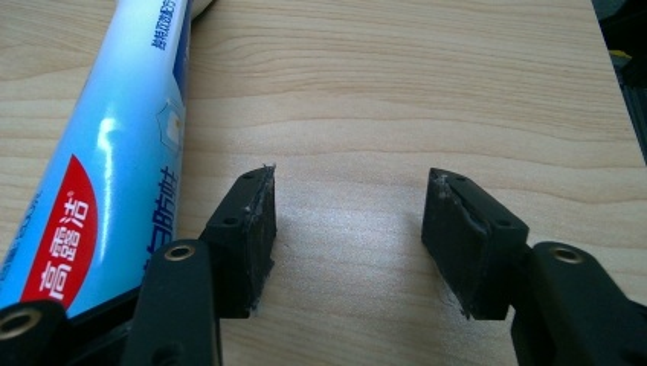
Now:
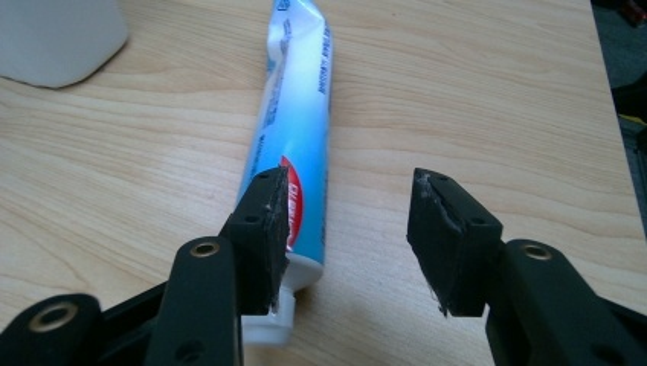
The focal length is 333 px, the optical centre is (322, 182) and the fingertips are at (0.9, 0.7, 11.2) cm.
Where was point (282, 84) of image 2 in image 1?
[105, 43]
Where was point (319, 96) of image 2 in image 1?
[156, 54]
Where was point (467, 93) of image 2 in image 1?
[406, 32]
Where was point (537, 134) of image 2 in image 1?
[502, 74]
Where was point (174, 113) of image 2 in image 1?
[2, 109]
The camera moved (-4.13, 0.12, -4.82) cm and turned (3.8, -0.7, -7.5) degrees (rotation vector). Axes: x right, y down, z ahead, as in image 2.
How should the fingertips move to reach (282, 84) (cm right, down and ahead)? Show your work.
Same point in image 1: (105, 43)
Lens distortion: small
Corrected for the turn = (105, 43) rotated by (-3.8, 0.7, 7.5) degrees = (134, 44)
Shift in x = 134 - 282 = -148 px
Pixels from centre = 134 - 322 = -188 px
Depth = (focal length * move right - pixels from centre * move ahead) / shift = (333 * (-4.13) - (-188) * (-4.82)) / (-148) = (-1375.29 - 906.16) / (-148) = -2281.45 / (-148) = 15.4 cm
Right of the camera = (x - centre x) * depth / focal length = (282 - 322) * 15.4 / 333 = -1.8 cm
Down from the camera = (y - centre y) * depth / focal length = (84 - 182) * 15.4 / 333 = -4.5 cm
From the fingertips = (right, down, depth) - fingertips = (-1.8, -4.5, 15.4) - (0.9, 0.7, 11.2) = (-2.7, -5.2, 4.2) cm
Is that point where the fingertips would close? no
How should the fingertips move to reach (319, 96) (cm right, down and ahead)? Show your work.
Same point in image 1: (156, 54)
Lens distortion: small
Corrected for the turn = (156, 54) rotated by (-3.8, 0.7, 7.5) degrees = (181, 60)
Shift in x = 181 - 319 = -138 px
Pixels from centre = 181 - 322 = -141 px
Depth = (focal length * move right - pixels from centre * move ahead) / shift = (333 * (-4.13) - (-141) * (-4.82)) / (-138) = (-1375.29 - 679.62) / (-138) = -2054.91 / (-138) = 14.9 cm
Right of the camera = (x - centre x) * depth / focal length = (319 - 322) * 14.9 / 333 = -0.1 cm
Down from the camera = (y - centre y) * depth / focal length = (96 - 182) * 14.9 / 333 = -3.8 cm
From the fingertips = (right, down, depth) - fingertips = (-0.1, -3.8, 14.9) - (0.9, 0.7, 11.2) = (-1.0, -4.5, 3.7) cm
Is that point where the fingertips would close? no
